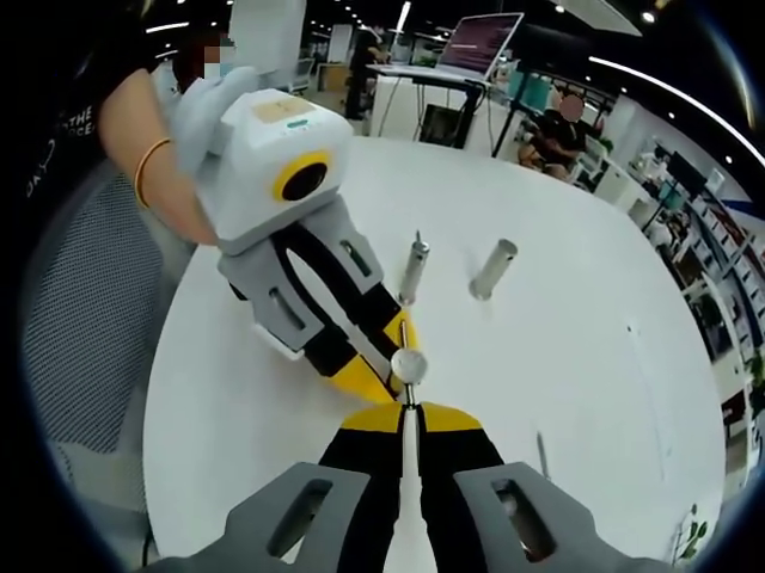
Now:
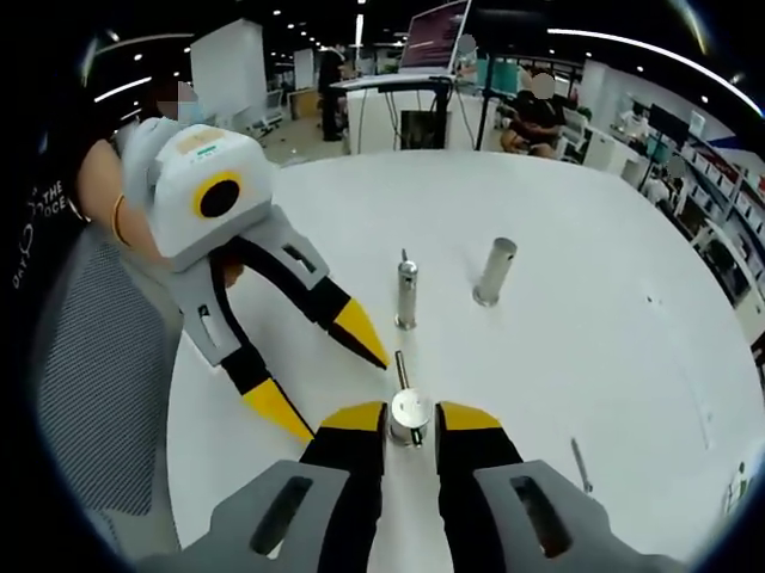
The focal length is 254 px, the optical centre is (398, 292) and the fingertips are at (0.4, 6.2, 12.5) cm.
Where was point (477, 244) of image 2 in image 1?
[481, 243]
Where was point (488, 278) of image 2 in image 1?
[486, 274]
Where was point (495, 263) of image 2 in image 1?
[495, 261]
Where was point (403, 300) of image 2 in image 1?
[408, 277]
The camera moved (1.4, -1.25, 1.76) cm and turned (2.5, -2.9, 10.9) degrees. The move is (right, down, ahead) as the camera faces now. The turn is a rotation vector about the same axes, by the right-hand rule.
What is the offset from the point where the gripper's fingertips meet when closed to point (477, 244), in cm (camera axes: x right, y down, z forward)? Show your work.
Same point in image 1: (481, 243)
Lens distortion: small
With the camera's turn undone = (481, 243) rotated by (-2.5, 2.9, -10.9) degrees = (485, 238)
Parallax in x = 485 − 477 = 8 px, too small to triangulate
Depth by eye ≈ 28.1 cm
Right of the camera ≈ 9.2 cm
Down from the camera ≈ -5.6 cm
From the fingertips = (right, down, depth) − fingertips = (9.2, -5.6, 28.1) − (0.4, 6.2, 12.5) = (8.8, -11.8, 15.6) cm
Is that point where the fingertips would close? no
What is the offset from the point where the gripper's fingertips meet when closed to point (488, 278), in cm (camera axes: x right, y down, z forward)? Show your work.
Same point in image 1: (486, 274)
Lens distortion: too large to triangulate
Depth by eye ≈ 20.4 cm
Right of the camera ≈ 7.6 cm
Down from the camera ≈ -1.1 cm
From the fingertips = (right, down, depth) − fingertips = (7.6, -1.1, 20.4) − (0.4, 6.2, 12.5) = (7.2, -7.3, 7.9) cm
Is that point where the fingertips would close? no
